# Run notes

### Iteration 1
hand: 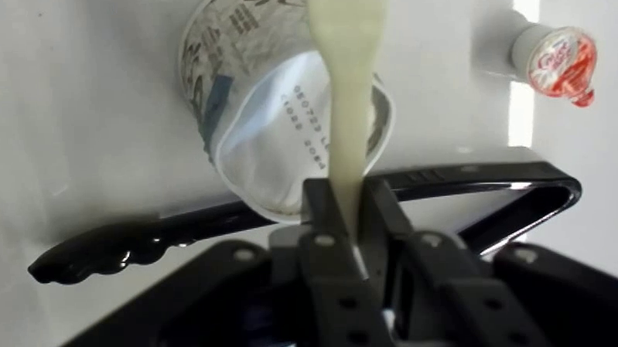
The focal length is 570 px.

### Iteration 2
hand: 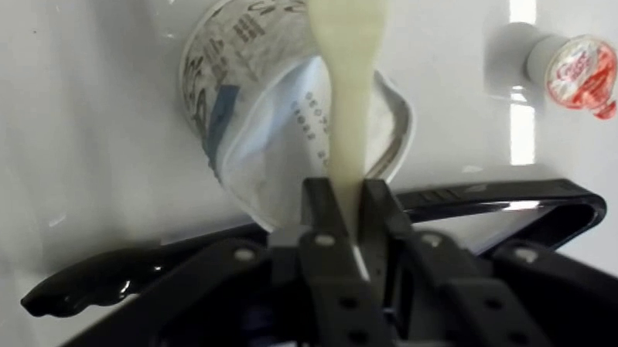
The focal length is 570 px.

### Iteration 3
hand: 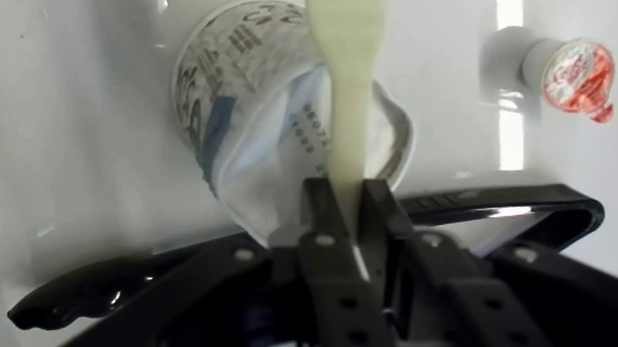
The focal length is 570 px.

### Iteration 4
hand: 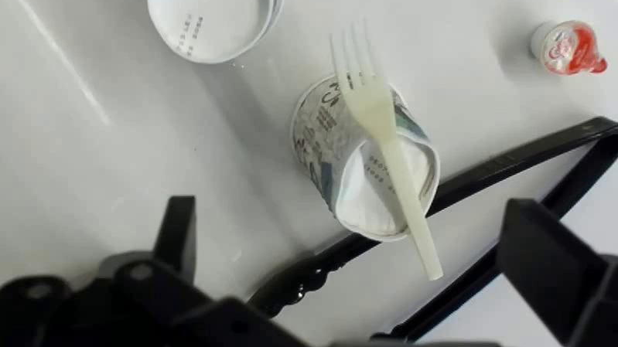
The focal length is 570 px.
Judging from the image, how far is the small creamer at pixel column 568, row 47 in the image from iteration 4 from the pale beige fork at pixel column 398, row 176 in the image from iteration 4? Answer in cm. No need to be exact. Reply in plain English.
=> roughly 16 cm
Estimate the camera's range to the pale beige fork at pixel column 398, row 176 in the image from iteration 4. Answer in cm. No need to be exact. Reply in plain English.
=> The depth is 31 cm.
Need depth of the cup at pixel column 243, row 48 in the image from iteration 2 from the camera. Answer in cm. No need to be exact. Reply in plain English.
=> 21 cm.
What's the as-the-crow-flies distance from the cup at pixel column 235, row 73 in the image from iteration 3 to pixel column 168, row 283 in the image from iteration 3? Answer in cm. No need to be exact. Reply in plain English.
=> I'd say 10 cm.
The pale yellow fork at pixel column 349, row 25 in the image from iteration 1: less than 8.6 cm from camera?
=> No.
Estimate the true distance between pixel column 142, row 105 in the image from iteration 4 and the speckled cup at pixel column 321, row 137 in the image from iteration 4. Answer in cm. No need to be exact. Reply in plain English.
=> Roughly 14 cm.
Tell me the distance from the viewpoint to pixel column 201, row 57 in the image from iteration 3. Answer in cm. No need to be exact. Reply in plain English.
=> 24 cm, roughly.
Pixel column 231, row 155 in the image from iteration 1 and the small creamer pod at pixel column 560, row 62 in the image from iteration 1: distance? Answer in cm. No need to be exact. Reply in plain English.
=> My estimate is 18 cm.
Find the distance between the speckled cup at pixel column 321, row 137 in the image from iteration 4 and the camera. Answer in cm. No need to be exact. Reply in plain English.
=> Around 35 cm.
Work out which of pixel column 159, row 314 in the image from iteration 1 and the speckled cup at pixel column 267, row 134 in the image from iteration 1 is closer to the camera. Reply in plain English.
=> Should be pixel column 159, row 314 in the image from iteration 1.
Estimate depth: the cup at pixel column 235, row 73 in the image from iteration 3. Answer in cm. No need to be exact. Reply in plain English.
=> Approximately 19 cm.
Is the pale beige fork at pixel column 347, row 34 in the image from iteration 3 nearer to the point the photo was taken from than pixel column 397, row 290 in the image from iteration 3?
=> No.
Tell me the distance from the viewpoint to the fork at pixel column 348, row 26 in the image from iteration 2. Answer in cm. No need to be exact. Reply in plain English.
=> 17 cm, roughly.
